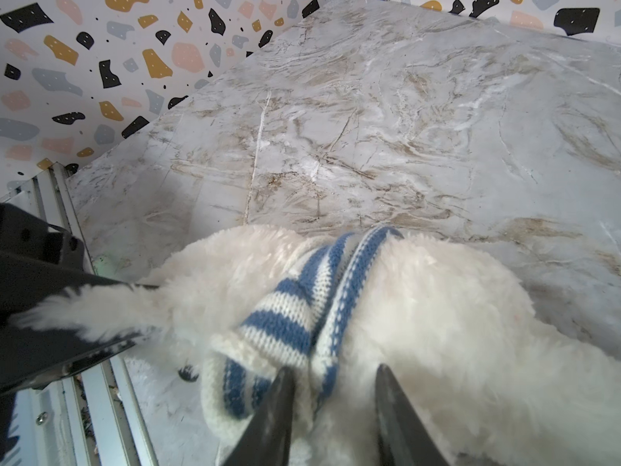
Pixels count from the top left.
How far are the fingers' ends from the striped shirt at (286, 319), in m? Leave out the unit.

0.026

